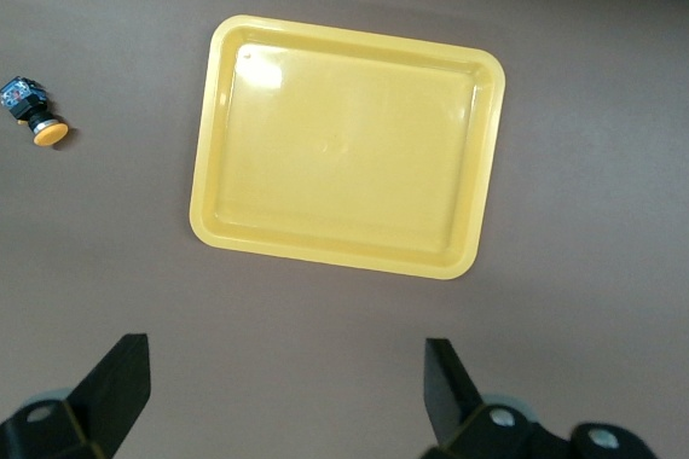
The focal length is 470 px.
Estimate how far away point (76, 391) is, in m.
0.115
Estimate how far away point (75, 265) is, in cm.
56.9
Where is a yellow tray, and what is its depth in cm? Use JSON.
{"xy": [347, 143], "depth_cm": 55.8}
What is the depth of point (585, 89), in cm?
55.2
